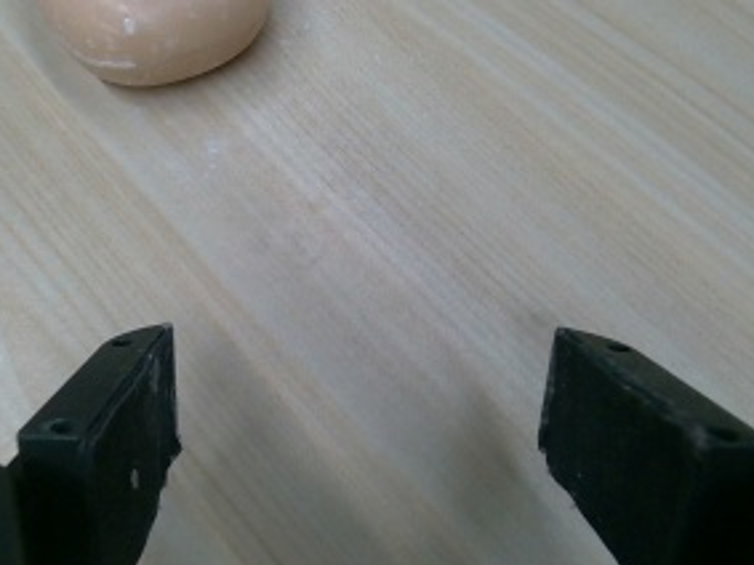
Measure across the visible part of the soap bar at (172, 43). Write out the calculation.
True size ≈ 4.2 cm
Edges: (65, 43), (251, 43)
Apparent size = 251 − 65 = 186 px
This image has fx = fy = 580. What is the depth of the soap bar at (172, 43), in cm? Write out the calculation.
Distance = focal length × true size ÷ apparent size = 580 × 4.2 ÷ 186 = 13.1 cm
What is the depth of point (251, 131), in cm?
13.9
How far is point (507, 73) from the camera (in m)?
0.14
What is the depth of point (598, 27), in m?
0.15
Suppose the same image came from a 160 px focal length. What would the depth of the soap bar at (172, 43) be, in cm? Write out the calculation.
Distance = focal length × true size ÷ apparent size = 160 × 4.2 ÷ 186 = 3.6 cm
